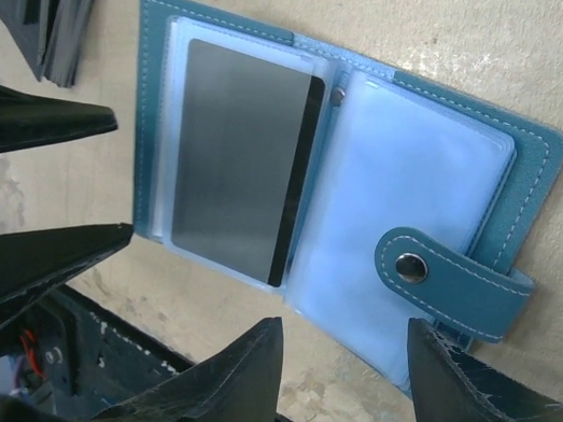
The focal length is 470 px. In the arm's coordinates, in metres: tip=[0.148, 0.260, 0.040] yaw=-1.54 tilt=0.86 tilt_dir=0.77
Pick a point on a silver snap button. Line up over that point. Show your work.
Silver snap button: pixel (411, 266)
Spot straight below the gripper: (382, 314)
Error right in the image ≈ 0.020 m
Error up in the image ≈ 0.023 m
Image right, in the arm's axes = (cos(yaw), sin(yaw)) = (cos(-1.54), sin(-1.54)) = (0.031, -1.000)
Image up, in the arm's axes = (-sin(yaw), cos(yaw)) = (1.000, 0.031)
Move = error right · image right + error up · image up = 0.020 · (0.031, -1.000) + 0.023 · (1.000, 0.031) = (0.024, -0.019) m
Target = tip + move = (0.148, 0.260) + (0.024, -0.019) = (0.172, 0.241) m
Length of the move = √(0.024² + (-0.019)²) = 0.031 m
Lined up to begin with (within 0.02 m)? 0.031 ≥ 0.02, so no
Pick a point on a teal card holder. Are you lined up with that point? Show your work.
Teal card holder: pixel (426, 179)
Spot straight below the gripper: (382, 314)
Error right in the image ≈ 0.018 m
Error up in the image ≈ 0.048 m
Image right, in the arm's axes = (cos(yaw), sin(yaw)) = (cos(-1.54), sin(-1.54)) = (0.031, -1.000)
Image up, in the arm's axes = (-sin(yaw), cos(yaw)) = (1.000, 0.031)
Move = error right · image right + error up · image up = 0.018 · (0.031, -1.000) + 0.048 · (1.000, 0.031) = (0.049, -0.017) m
Target = tip + move = (0.148, 0.260) + (0.049, -0.017) = (0.197, 0.243) m
Length of the move = √(0.049² + (-0.017)²) = 0.052 m
Lined up (within 0.02 m)? 0.052 ≥ 0.02, so no
